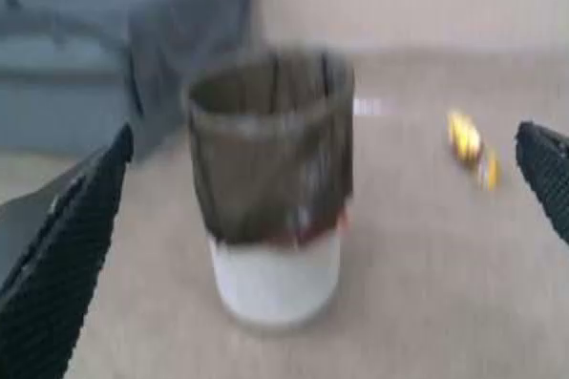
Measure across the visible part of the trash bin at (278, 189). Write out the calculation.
Actual size: about 21.1 cm
Opposite edges: (196, 189), (351, 189)
Size in pixels = 351 - 196 = 155 px
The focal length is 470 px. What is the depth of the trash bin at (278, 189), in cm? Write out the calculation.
Depth = focal length * actual size / size in pixels = 470 * 21.1 / 155 = 64.0 cm
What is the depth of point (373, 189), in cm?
96.6
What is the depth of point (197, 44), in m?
1.303
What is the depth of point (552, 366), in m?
0.586
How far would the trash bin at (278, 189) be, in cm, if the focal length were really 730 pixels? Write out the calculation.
Depth = focal length * actual size / size in pixels = 730 * 21.1 / 155 = 99.4 cm
